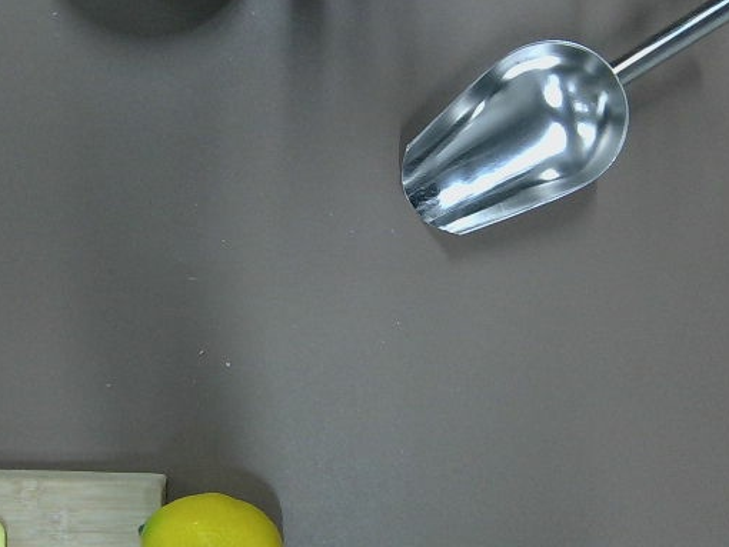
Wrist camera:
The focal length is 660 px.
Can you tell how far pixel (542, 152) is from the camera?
43.2 centimetres
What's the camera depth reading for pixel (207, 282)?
44.0 centimetres
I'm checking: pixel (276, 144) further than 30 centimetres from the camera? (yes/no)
yes
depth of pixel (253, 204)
44.2 centimetres
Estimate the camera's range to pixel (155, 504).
42.4 centimetres
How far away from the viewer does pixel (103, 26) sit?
43.1 centimetres
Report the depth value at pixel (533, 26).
45.8 centimetres
